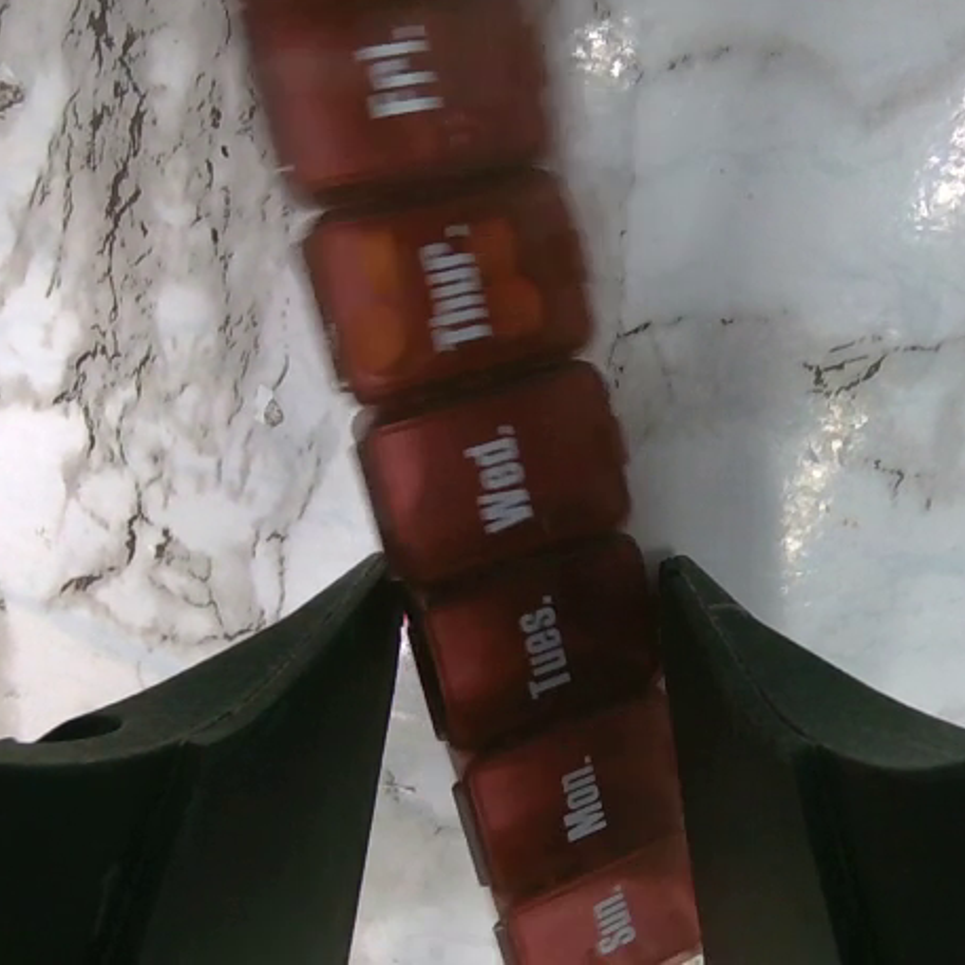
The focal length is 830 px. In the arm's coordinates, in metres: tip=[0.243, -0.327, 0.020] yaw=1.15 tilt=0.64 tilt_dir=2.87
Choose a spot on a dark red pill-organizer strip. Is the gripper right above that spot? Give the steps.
Dark red pill-organizer strip: pixel (398, 58)
Spot straight below the gripper: (529, 572)
Error right in the picture ≈ -0.013 m
Error up in the picture ≈ 0.081 m
Picture right, in the arm's axes = (cos(yaw), sin(yaw)) = (cos(1.15), sin(1.15)) = (0.408, 0.913)
Picture up, in the arm's axes = (-sin(yaw), cos(yaw)) = (-0.913, 0.408)
Move = error right × picture right + error up × picture up = -0.013 × (0.408, 0.913) + 0.081 × (-0.913, 0.408) = (-0.079, 0.021) m
Target = tip + move = (0.243, -0.327) + (-0.079, 0.021) = (0.164, -0.306) m
Distance to move = √((-0.079)² + 0.021²) = 0.082 m
Lined up (within 0.02 m)? 0.082 ≥ 0.02, so no
